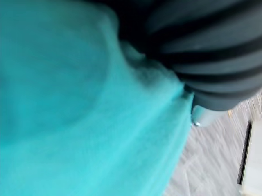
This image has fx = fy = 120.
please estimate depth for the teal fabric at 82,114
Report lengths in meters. approximately 0.060m
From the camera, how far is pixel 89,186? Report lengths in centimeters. approximately 6.2cm
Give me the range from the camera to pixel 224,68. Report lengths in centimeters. approximately 6.0cm
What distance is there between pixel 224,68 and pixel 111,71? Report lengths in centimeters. approximately 5.6cm
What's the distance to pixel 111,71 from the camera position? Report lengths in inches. approximately 2.5in
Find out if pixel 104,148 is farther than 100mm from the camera nope
